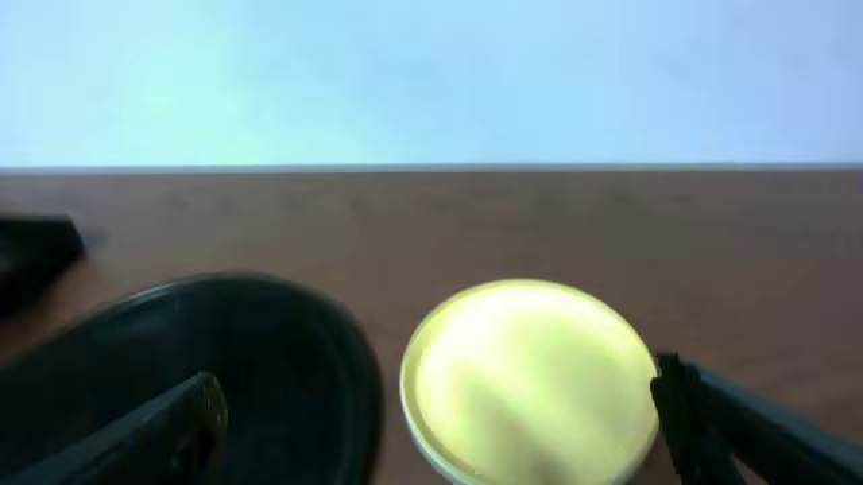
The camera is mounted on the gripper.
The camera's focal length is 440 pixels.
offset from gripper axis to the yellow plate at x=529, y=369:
right 8.0 cm and down 16.7 cm
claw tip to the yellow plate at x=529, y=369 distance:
27.4 cm
